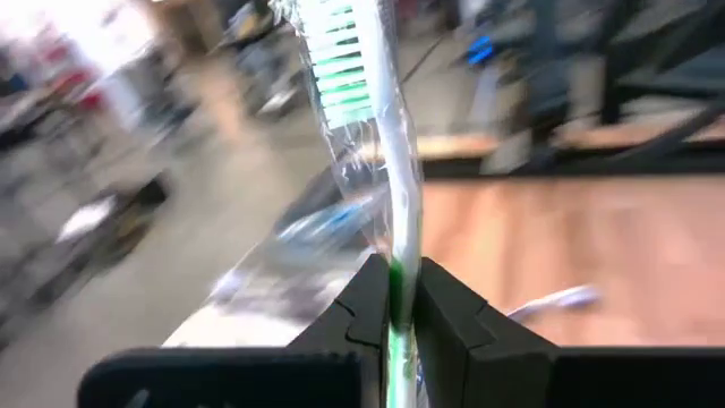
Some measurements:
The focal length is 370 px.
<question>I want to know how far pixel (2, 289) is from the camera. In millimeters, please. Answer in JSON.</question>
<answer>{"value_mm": 2274}</answer>
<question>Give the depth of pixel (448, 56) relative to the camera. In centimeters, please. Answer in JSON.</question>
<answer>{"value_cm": 493.4}</answer>
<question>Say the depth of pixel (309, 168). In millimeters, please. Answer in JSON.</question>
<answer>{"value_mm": 3067}</answer>
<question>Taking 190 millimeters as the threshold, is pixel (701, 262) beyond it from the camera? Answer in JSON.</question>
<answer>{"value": true}</answer>
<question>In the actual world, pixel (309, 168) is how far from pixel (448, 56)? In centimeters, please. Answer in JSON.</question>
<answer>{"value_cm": 298.6}</answer>
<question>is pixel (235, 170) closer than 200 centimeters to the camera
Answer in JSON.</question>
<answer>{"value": false}</answer>
